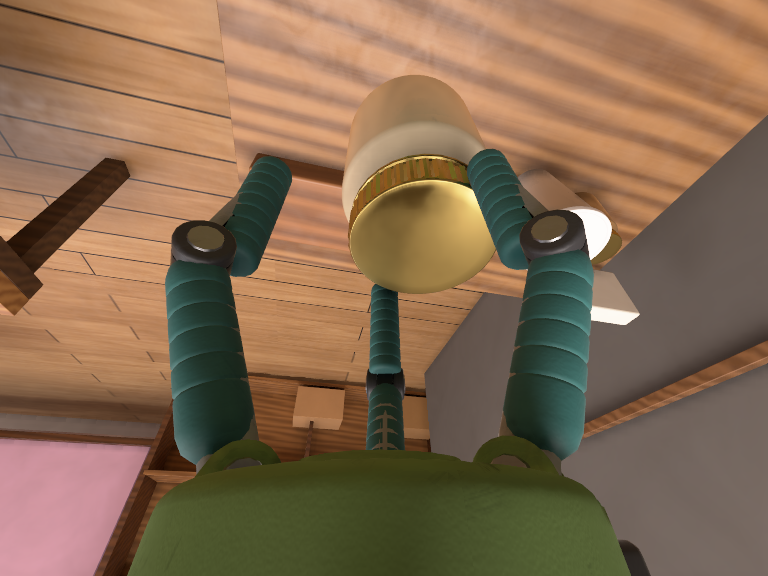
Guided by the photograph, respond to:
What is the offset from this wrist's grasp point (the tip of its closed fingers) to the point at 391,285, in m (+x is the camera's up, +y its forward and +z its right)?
(-0.022, 0.026, 0.005)

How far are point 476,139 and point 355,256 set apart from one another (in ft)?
0.237

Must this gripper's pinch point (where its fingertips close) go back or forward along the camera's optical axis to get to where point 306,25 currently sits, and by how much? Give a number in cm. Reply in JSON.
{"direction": "forward", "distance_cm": 32.3}

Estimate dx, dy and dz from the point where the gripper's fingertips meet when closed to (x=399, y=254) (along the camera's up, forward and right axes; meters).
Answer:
(-0.009, 0.011, 0.008)

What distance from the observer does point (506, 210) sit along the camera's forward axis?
8.7 centimetres

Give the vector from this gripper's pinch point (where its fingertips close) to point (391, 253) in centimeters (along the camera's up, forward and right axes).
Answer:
(-0.8, 1.0, 0.4)

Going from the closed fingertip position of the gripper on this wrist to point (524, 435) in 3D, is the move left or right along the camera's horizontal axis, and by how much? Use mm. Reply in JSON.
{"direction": "right", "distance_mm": 26}

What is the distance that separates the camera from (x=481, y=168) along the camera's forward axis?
10.4 centimetres

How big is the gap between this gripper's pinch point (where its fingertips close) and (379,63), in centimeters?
48.1

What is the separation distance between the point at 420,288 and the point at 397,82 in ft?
0.354

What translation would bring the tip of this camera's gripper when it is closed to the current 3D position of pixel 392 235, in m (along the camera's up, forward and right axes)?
(-0.002, 0.003, 0.005)

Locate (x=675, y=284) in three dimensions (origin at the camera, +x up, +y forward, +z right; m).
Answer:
(0.010, 0.881, 0.813)

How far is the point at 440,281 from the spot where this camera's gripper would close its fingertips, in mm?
43

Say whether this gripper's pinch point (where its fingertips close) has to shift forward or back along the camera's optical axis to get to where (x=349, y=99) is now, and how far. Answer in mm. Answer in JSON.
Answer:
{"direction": "forward", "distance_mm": 396}

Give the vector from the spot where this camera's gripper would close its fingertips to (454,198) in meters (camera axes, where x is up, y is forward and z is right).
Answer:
(0.010, -0.010, 0.027)

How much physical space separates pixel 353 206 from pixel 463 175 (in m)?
0.047

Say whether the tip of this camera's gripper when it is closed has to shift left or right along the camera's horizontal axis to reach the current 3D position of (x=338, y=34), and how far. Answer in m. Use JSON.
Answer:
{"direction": "left", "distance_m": 0.065}

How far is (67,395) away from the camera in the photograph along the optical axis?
3147mm

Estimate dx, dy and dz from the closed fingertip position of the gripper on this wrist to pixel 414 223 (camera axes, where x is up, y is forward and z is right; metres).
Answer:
(0.002, -0.002, 0.013)

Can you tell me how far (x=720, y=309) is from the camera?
0.772 metres
